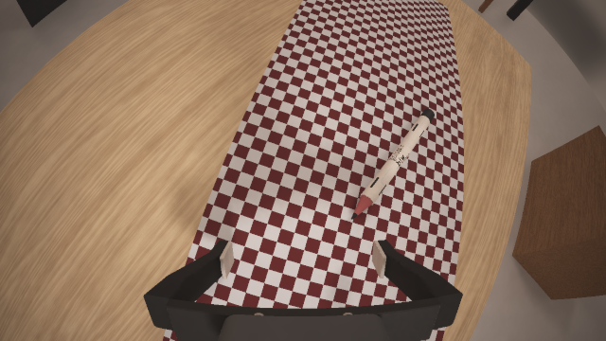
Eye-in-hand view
### Which horizontal and vertical shift centers the end effector on the marker?
Right: 7.4 cm; up: 4.5 cm

### My fingers vs the spot at 455,91: how far apart, left to right?
Right: 18.5 cm

### Need the left-right offset of the spot at 420,152 wrt the fingertips.
Right: 11.1 cm

### Forward distance along the gripper's axis, fingertips to the marker?
Roughly 6.2 cm

